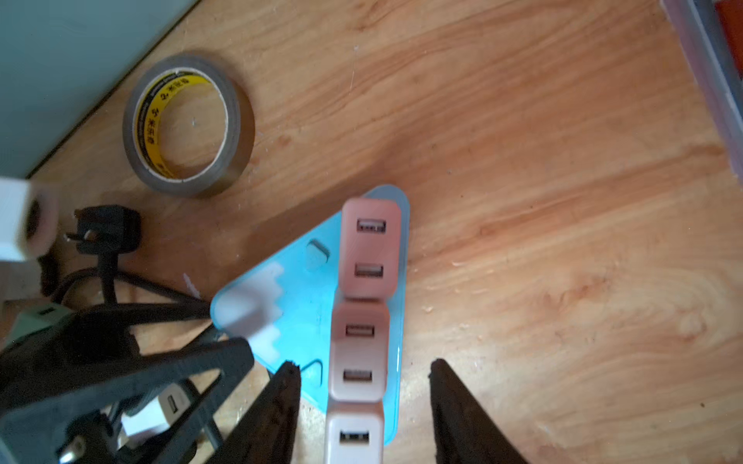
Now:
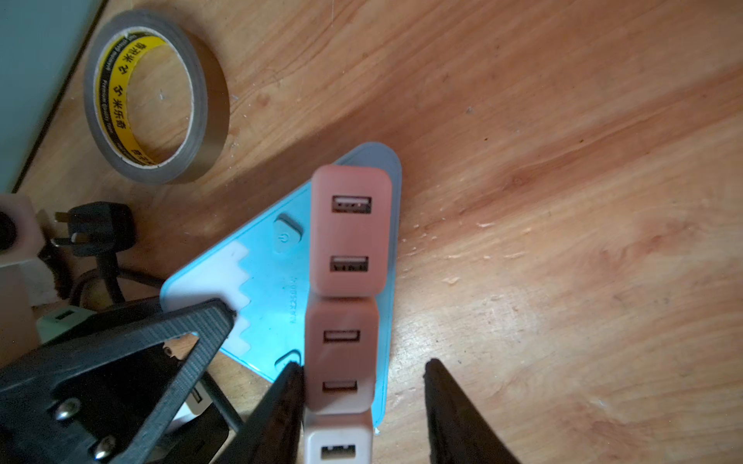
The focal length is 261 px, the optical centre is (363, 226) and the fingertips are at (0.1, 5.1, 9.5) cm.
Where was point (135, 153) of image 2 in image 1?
[158, 166]
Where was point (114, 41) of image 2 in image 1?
[164, 75]
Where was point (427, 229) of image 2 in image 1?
[411, 263]
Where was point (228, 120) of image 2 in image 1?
[250, 151]
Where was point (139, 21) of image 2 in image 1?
[191, 63]
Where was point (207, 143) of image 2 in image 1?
[231, 168]
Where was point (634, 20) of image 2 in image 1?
[566, 128]
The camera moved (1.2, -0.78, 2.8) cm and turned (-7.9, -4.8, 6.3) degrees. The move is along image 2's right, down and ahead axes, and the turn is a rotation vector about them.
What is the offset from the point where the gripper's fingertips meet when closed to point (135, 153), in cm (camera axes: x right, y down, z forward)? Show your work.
Same point in image 1: (158, 166)
Lens distortion: small
With the camera's turn undone = (158, 166) rotated by (7.9, 4.8, -6.3) degrees = (178, 153)
Shift in x = 178 − 135 = 43 px
Pixels from centre = 178 − 363 = -185 px
Depth = (focal length × move right − pixels from centre × move ahead) / shift = (261 × 1.2 − (-185) × 2.8) / 43 = (313.2 − (-518)) / 43 = 831.2 / 43 = 19.3 cm
Right of the camera ≈ -17.0 cm
Down from the camera ≈ -5.1 cm
Offset = (right, down, depth) − fingertips = (-17.0, -5.1, 19.3) − (0.1, 5.1, 9.5) = (-17.1, -10.2, 9.8) cm
Is that point where the fingertips would close? no
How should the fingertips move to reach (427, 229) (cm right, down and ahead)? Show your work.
Same point in image 1: (411, 263)
Lens distortion: small
With the camera's turn undone = (411, 263) rotated by (7.9, 4.8, -6.3) degrees = (435, 220)
Shift in y = 220 − 229 = -9 px, too small to triangulate
Estimated depth ≈ 15.5 cm
Right of the camera = (x − centre x) × depth / focal length = (427 − 363) × 15.5 / 261 = 3.8 cm
Down from the camera = (y − centre y) × depth / focal length = (229 − 226) × 15.5 / 261 = 0.2 cm
Offset = (right, down, depth) − fingertips = (3.8, 0.2, 15.5) − (0.1, 5.1, 9.5) = (3.7, -4.9, 6.0) cm
Is that point where the fingertips would close? no
